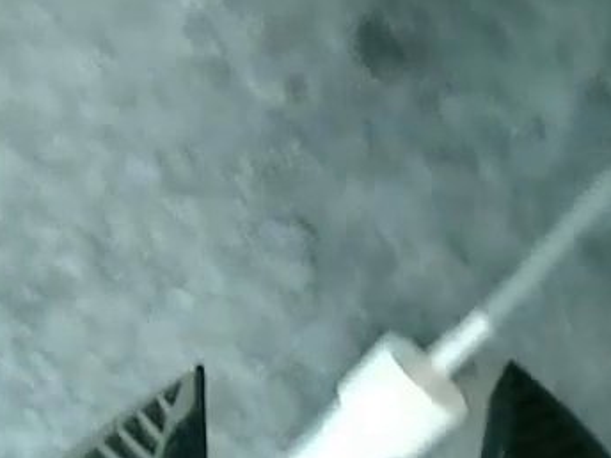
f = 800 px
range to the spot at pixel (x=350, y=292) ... 7.6 inches.
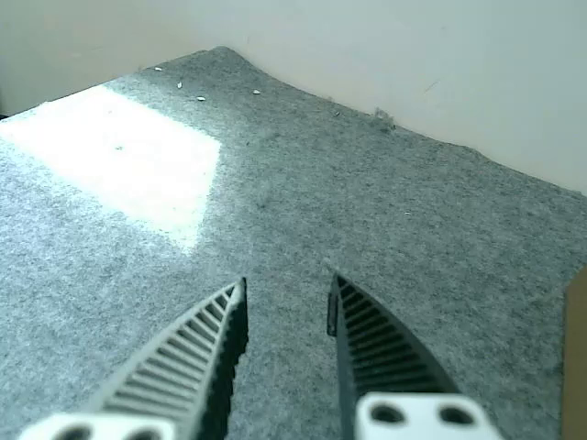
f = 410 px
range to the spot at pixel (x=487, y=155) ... 18.7 inches.
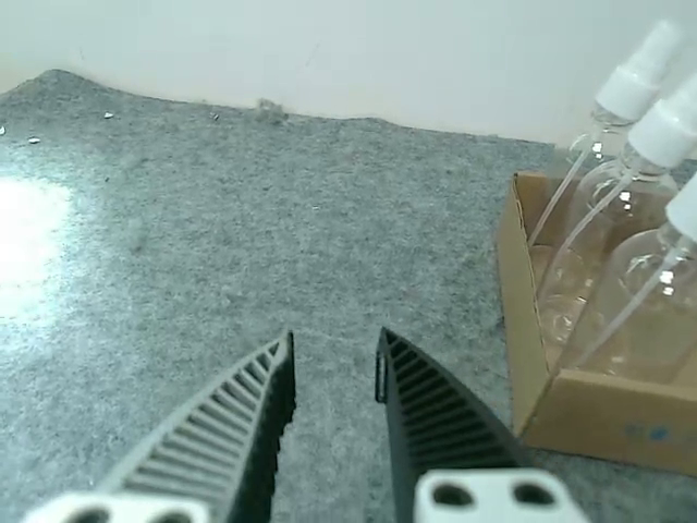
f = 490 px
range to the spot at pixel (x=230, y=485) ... 3.1 inches.
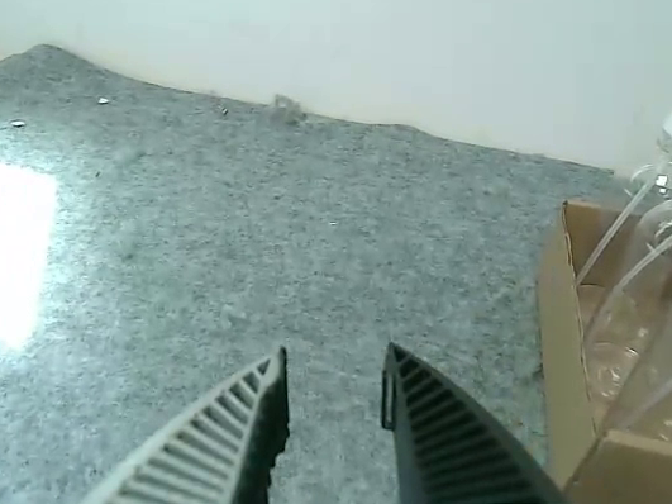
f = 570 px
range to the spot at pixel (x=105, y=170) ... 17.2 inches.
